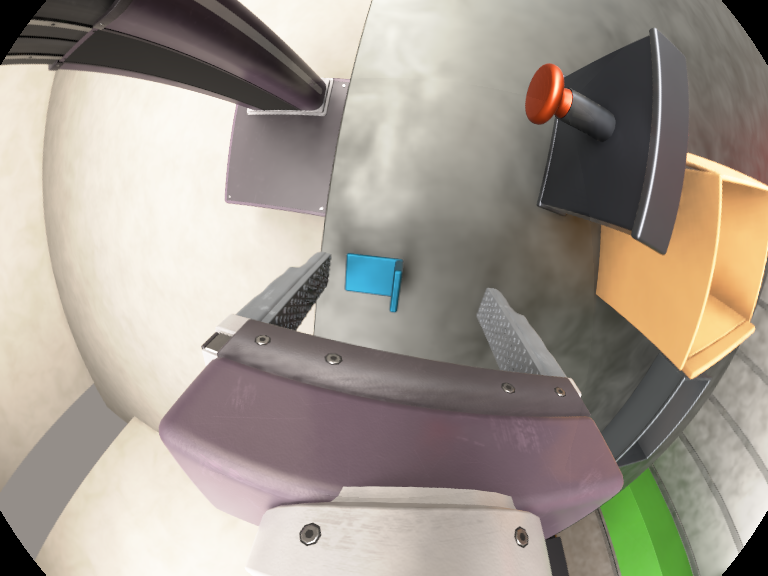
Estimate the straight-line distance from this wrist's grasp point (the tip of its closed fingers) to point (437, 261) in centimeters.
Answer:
3.5

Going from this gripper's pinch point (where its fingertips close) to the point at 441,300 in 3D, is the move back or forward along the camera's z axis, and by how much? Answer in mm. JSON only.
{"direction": "forward", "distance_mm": 29}

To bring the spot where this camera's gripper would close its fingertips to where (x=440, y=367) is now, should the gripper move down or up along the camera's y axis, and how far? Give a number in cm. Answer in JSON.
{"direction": "down", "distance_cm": 2.4}

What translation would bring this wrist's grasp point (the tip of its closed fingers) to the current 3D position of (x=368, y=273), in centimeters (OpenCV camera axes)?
(-2.8, -1.0, 2.1)

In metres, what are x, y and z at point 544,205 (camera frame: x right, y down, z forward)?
(0.121, -0.062, 0.169)

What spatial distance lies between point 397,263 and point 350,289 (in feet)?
0.153

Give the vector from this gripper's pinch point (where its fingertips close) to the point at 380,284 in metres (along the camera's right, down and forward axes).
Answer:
(-0.019, -0.001, 0.023)

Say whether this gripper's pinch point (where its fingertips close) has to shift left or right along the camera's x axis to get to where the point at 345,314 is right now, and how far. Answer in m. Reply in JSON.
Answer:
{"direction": "left", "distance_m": 0.049}

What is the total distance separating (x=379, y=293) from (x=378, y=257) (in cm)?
2.9

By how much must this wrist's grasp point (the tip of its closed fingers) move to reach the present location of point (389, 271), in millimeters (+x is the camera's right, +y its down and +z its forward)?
(-12, -11, 19)

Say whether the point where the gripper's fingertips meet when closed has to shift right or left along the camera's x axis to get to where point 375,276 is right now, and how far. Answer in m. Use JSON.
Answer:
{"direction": "left", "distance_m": 0.023}

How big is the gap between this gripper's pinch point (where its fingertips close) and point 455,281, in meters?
0.046

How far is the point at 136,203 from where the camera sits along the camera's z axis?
1035 millimetres

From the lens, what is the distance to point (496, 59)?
0.134 meters

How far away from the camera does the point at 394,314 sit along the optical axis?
22.2 centimetres

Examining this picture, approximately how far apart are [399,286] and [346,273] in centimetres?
4.9

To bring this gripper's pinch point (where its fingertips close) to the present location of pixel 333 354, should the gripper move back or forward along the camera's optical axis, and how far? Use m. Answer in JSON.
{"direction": "back", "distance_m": 0.116}

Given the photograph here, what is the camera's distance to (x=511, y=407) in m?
0.061

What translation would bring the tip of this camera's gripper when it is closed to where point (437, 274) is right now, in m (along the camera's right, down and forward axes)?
(0.025, -0.009, 0.020)

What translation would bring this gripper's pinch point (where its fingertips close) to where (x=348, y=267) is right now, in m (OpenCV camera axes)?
(-0.044, -0.014, 0.020)
